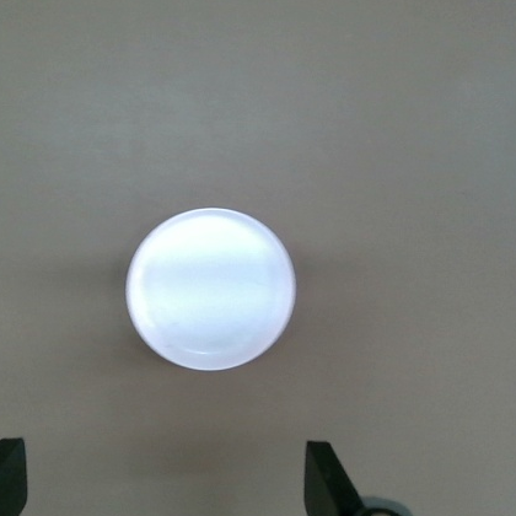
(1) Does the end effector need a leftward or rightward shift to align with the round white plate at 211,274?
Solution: Right.
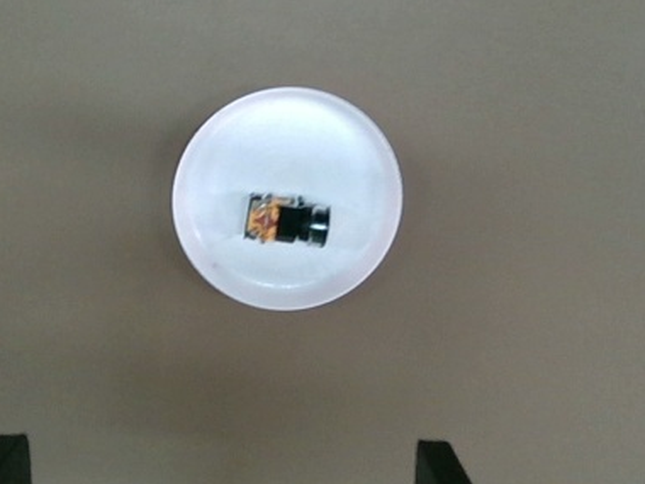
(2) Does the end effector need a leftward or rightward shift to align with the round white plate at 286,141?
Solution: Right.
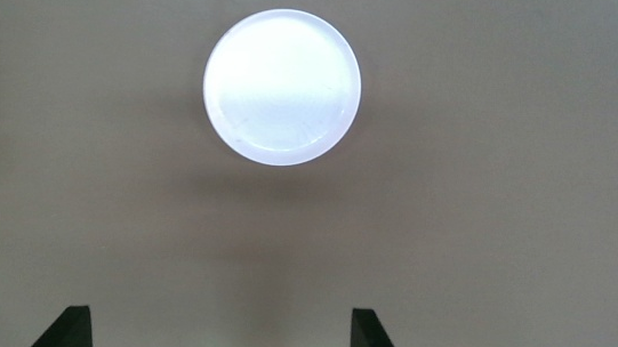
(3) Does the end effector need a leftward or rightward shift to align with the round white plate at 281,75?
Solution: Right.
